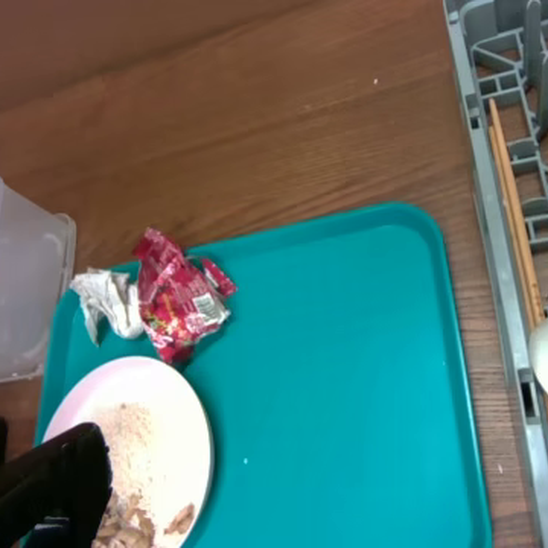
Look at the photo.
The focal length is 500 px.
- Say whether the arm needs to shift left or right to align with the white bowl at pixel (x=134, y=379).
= left
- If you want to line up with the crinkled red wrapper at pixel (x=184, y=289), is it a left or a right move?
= left
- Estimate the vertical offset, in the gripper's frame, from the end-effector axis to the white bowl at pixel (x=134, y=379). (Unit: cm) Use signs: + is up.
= -20.9
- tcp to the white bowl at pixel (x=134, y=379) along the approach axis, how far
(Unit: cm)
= 30.1
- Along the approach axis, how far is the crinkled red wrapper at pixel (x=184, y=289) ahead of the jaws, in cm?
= 34.7
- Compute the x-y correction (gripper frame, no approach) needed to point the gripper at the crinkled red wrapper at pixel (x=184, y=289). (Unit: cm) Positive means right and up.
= [-15.1, -13.9]
